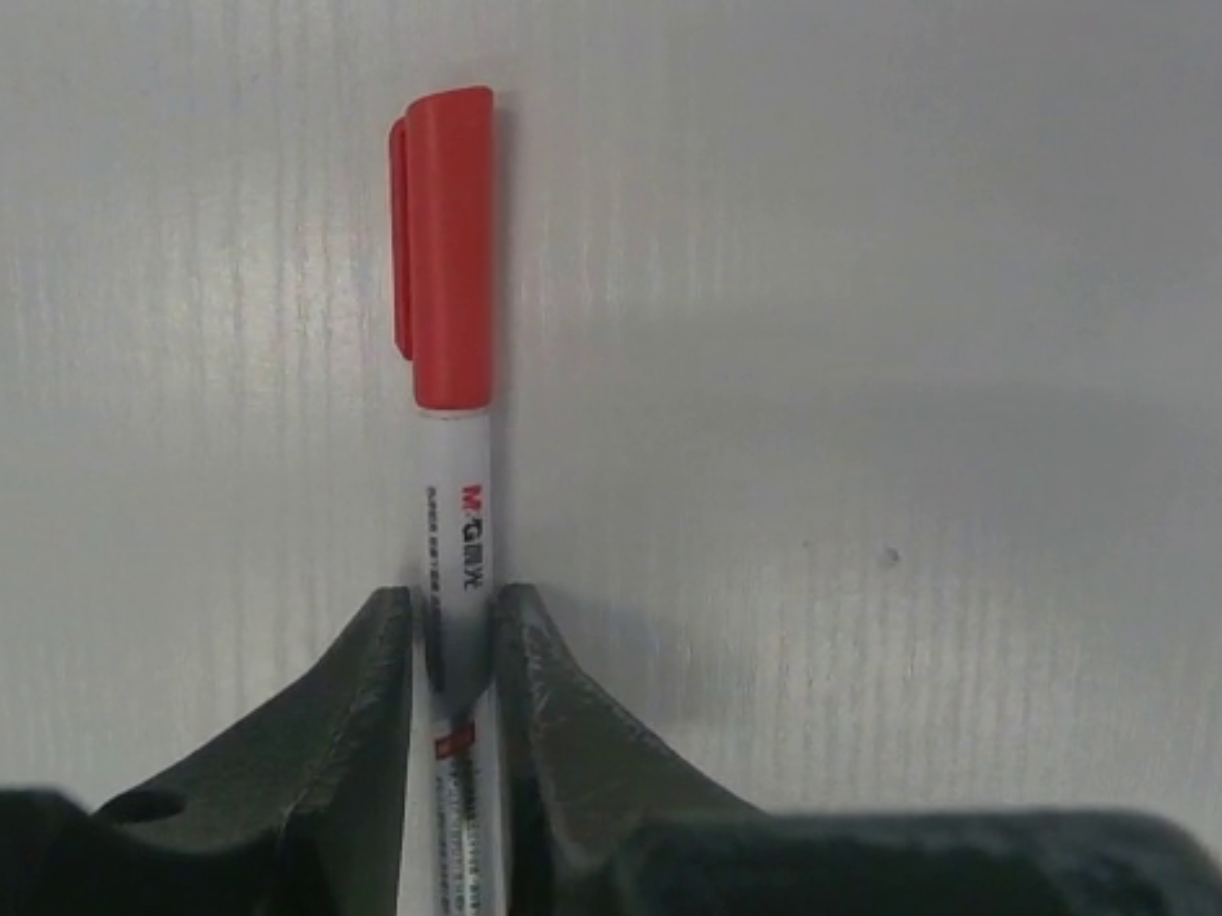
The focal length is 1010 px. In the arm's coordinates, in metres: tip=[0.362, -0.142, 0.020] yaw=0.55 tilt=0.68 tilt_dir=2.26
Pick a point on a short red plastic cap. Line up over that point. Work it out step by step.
Short red plastic cap: pixel (442, 136)
Going straight down, the gripper lands at: (455, 606)
Gap right in the picture ≈ 0.000 m
Gap up in the picture ≈ 0.066 m
Picture right, in the arm's axes = (cos(yaw), sin(yaw)) = (cos(0.55), sin(0.55)) = (0.853, 0.523)
Picture up, in the arm's axes = (-sin(yaw), cos(yaw)) = (-0.523, 0.853)
Move = gap right * picture right + gap up * picture up = 0.000 * (0.853, 0.523) + 0.066 * (-0.523, 0.853) = (-0.035, 0.056) m
Target = tip + move = (0.362, -0.142) + (-0.035, 0.056) = (0.327, -0.086) m
Length of the move = sqrt((-0.035)^2 + 0.056^2) = 0.066 m
Lined up before the move (within 0.02 m)? 0.066 >= 0.02, so no
